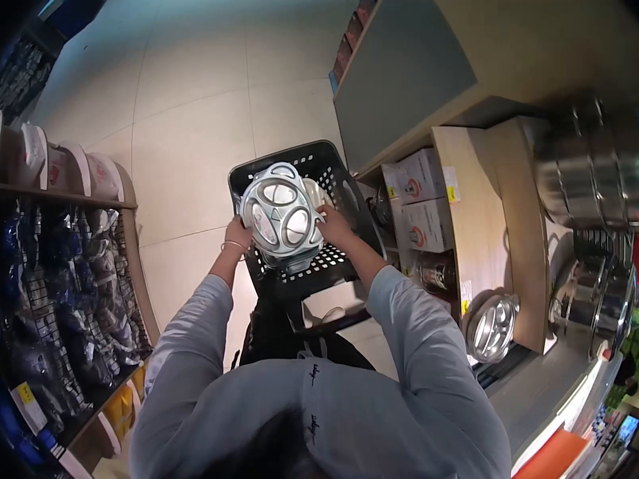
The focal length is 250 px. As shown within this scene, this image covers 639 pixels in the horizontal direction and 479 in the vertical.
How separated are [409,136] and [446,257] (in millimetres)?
422

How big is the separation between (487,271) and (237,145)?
4.319 feet

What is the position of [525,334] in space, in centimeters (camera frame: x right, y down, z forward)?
(68.2, 31.8, 56.0)

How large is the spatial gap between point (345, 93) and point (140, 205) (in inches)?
50.93

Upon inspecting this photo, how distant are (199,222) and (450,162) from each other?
3.898ft

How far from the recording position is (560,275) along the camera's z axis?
0.447 m

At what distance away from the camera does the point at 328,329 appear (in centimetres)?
51.1

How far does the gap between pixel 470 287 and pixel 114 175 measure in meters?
1.689

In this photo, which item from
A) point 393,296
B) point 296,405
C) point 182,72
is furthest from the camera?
point 182,72

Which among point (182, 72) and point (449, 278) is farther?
point (182, 72)

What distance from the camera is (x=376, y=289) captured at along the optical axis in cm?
39.0

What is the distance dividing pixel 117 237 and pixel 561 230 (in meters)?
1.845

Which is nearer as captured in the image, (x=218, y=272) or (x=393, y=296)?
(x=393, y=296)

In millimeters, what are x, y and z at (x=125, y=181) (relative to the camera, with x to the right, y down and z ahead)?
(-1147, -344, 1093)

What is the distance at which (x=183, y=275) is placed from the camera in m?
1.237

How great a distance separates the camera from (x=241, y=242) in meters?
0.509

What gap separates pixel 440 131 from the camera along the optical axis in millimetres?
535

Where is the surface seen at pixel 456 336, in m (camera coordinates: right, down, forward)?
(0.198, 0.142, 0.299)

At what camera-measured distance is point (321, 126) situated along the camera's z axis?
4.181 feet

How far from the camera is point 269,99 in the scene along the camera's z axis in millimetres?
1255

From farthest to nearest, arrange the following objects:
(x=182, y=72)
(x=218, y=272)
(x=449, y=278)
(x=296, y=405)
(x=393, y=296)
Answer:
(x=182, y=72) > (x=449, y=278) > (x=218, y=272) > (x=393, y=296) > (x=296, y=405)

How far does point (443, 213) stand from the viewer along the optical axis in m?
0.690
